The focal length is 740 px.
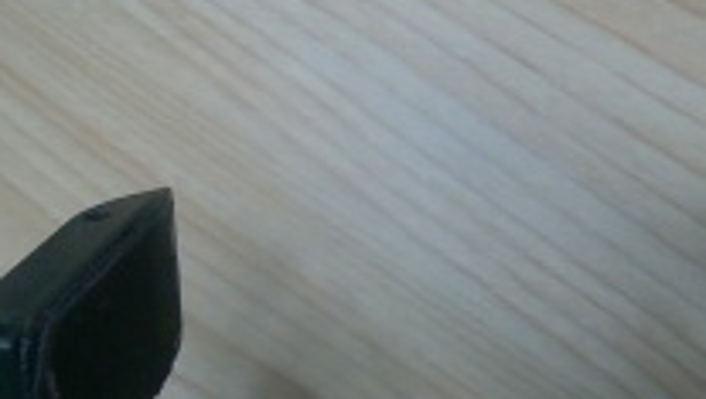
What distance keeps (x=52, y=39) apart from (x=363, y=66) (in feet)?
0.225

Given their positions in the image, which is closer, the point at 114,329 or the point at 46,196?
the point at 114,329

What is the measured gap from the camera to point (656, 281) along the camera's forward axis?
4.55 inches

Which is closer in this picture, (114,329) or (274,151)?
(114,329)

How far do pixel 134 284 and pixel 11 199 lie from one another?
74 mm

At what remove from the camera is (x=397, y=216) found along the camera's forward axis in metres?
0.128

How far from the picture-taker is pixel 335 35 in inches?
5.91

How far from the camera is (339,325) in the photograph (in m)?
0.120

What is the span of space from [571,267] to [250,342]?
2.11 inches

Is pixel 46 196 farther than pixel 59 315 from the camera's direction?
Yes

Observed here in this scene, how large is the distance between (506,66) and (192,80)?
0.062 meters

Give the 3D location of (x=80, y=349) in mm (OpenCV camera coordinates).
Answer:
(-25, 14, 70)

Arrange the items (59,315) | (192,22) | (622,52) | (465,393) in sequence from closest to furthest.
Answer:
(59,315) → (465,393) → (622,52) → (192,22)

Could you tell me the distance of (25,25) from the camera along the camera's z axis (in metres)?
0.165

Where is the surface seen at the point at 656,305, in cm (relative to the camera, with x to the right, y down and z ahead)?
(4.8, 1.7, 11.4)

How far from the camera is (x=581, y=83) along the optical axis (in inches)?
5.34

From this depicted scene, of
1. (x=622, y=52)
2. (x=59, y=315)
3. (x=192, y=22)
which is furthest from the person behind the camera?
(x=192, y=22)

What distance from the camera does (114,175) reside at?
0.142m

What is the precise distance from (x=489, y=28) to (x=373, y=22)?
2.3 cm

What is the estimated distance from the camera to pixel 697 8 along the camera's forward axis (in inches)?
5.51

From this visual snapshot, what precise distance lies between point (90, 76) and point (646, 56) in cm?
11.0

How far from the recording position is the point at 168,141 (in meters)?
0.144

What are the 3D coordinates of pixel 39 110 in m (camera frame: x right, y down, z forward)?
(-0.063, -0.018, 0.152)
